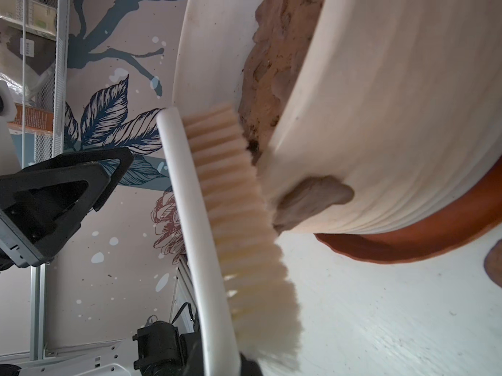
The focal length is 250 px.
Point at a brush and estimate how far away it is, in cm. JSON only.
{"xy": [235, 293], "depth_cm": 8.2}
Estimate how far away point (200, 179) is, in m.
0.087
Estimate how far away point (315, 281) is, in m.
0.285
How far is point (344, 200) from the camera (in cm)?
10.5
